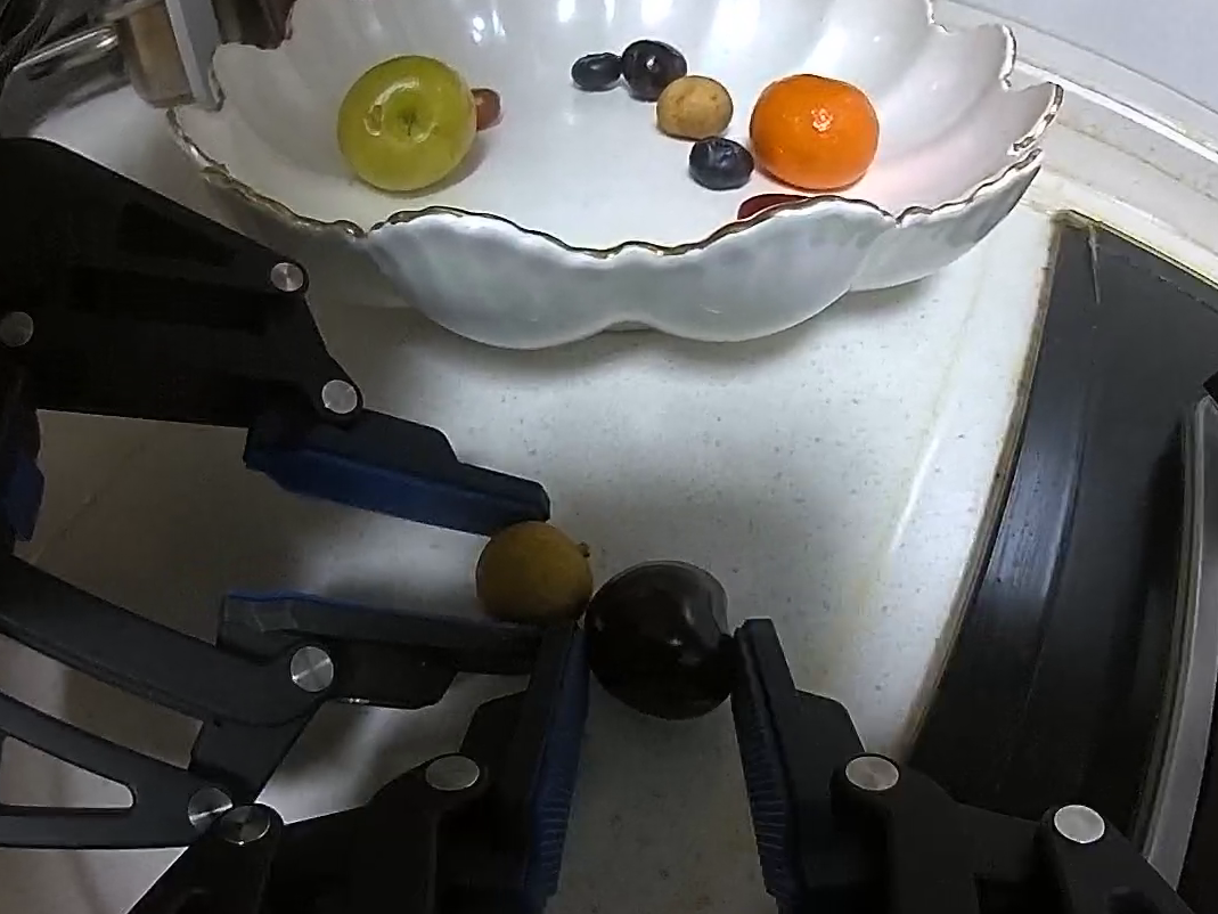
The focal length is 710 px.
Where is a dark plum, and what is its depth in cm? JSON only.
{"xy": [655, 635], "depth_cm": 11.6}
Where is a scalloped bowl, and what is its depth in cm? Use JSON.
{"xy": [650, 305], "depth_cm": 13.6}
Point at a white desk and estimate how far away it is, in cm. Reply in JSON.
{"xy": [741, 453], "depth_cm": 16.9}
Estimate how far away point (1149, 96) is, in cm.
23.3
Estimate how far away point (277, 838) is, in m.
0.07
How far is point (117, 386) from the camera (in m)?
0.09
